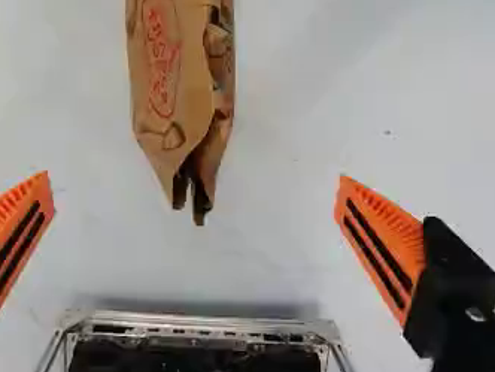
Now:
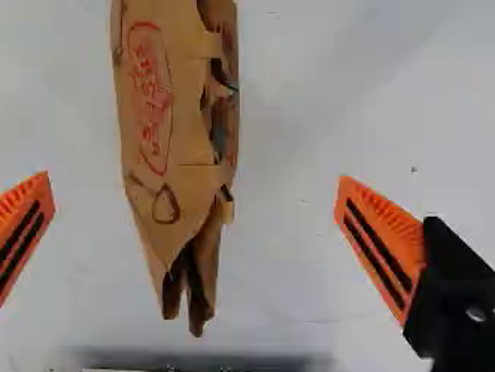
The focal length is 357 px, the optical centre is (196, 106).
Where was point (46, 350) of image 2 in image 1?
[63, 296]
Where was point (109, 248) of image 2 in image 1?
[121, 202]
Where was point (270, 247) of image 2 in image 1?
[263, 201]
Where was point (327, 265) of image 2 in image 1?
[313, 218]
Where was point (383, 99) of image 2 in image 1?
[361, 69]
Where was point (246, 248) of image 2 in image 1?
[242, 202]
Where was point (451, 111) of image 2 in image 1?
[419, 80]
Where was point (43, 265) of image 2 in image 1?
[63, 217]
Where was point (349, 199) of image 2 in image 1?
on the gripper
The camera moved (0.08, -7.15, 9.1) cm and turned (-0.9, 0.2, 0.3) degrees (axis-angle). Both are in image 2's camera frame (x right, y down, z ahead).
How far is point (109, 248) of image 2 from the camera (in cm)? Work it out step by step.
Match in image 1: (121, 202)
Lens distortion: small
Corrected for the turn = (121, 202) rotated by (0.9, -0.2, -0.3) degrees = (120, 196)
Disparity in y = 196 - 248 = -52 px
Pixels from centre = 196 - 106 = 90 px
Depth = (focal length × move down - pixels from centre × move ahead) / disparity = (357 × (-7.15) - 90 × 9.1) / (-52) = (-2552.55 - 819) / (-52) = -3371.55 / (-52) = 64.8 cm
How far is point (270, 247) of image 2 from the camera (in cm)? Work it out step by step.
Match in image 1: (263, 201)
Lens distortion: small
Corrected for the turn = (263, 201) rotated by (0.9, -0.2, -0.3) degrees = (262, 195)
Disparity in y = 195 - 247 = -52 px
Pixels from centre = 195 - 106 = 89 px
Depth = (focal length × move down - pixels from centre × move ahead) / disparity = (357 × (-7.15) - 89 × 9.1) / (-52) = (-2552.55 - 809.9) / (-52) = -3362.45 / (-52) = 64.7 cm
